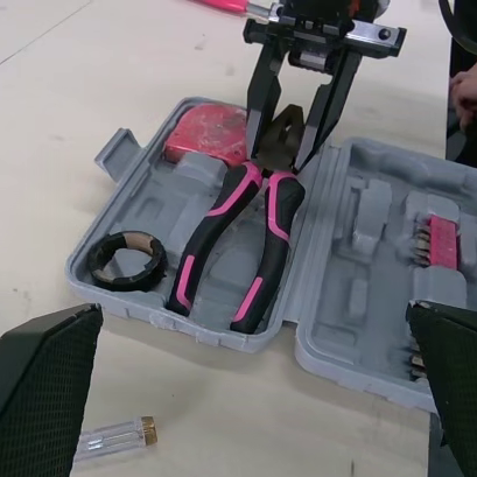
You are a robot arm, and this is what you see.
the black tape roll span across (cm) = 4.3
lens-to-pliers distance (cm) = 28.5
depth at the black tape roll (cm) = 26.8
